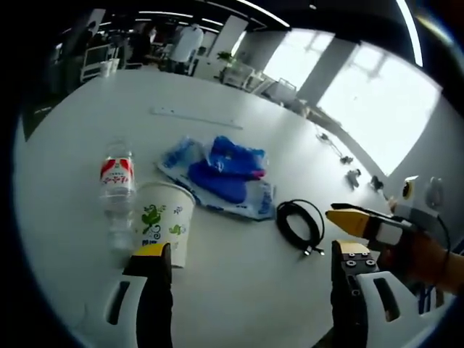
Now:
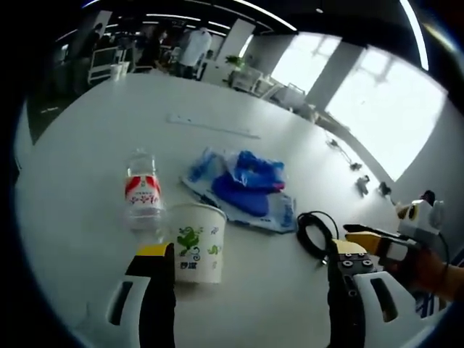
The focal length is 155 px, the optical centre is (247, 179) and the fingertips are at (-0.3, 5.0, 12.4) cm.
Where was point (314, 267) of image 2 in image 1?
[296, 258]
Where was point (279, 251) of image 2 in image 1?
[257, 239]
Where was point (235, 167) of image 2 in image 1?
[211, 152]
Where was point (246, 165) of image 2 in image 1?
[222, 151]
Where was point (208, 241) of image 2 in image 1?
[170, 220]
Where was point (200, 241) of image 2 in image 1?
[162, 219]
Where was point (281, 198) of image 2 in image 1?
[261, 185]
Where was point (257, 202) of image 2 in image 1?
[234, 189]
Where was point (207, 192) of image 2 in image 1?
[181, 177]
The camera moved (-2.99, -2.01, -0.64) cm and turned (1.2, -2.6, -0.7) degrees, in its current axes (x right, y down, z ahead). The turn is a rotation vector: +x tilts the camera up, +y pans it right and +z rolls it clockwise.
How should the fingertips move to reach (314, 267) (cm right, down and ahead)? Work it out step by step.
Same point in image 1: (296, 258)
Lens distortion: too large to triangulate
Depth ~ 23.1 cm
Right of the camera ~ 12.3 cm
Down from the camera ~ 16.4 cm
Offset = (right, down, depth) - fingertips = (12.3, 16.4, 23.1) - (-0.3, 5.0, 12.4) = (12.6, 11.4, 10.7) cm
Between the fingers? no
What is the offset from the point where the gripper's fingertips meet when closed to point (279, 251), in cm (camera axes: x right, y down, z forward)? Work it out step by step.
Same point in image 1: (257, 239)
Lens distortion: too large to triangulate
Depth ~ 23.2 cm
Right of the camera ~ 5.3 cm
Down from the camera ~ 11.9 cm
Offset = (right, down, depth) - fingertips = (5.3, 11.9, 23.2) - (-0.3, 5.0, 12.4) = (5.6, 6.9, 10.8) cm
Between the fingers? no
